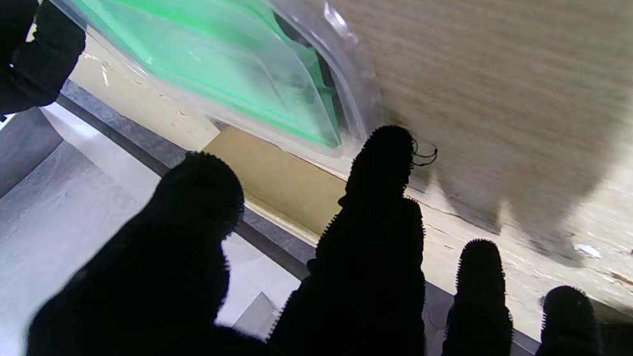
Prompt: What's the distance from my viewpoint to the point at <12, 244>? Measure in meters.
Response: About 0.833 meters.

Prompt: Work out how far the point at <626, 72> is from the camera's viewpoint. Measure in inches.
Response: About 2.0 inches.

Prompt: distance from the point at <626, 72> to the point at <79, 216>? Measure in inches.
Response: About 37.2 inches.

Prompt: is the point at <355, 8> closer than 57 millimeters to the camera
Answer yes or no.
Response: No.

